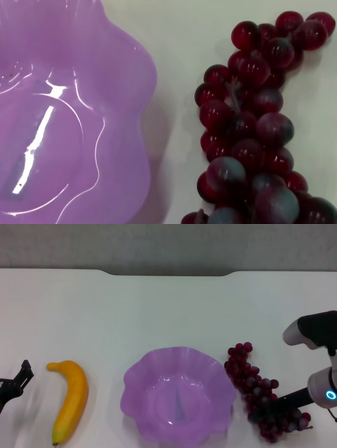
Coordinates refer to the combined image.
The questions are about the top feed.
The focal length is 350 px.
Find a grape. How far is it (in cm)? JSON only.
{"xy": [256, 140], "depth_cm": 19.0}
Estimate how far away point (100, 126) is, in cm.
24.9
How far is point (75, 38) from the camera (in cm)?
24.7
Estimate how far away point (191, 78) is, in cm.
25.1
